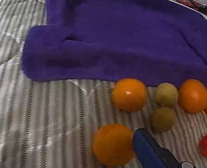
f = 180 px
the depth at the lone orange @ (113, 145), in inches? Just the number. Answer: 4.7
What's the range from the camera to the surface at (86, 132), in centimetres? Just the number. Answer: 14.7
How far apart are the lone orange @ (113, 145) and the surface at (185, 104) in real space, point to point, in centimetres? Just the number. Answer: 11.3
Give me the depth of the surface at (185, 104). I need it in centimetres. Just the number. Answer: 18.8
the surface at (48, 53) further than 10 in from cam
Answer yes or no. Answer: No
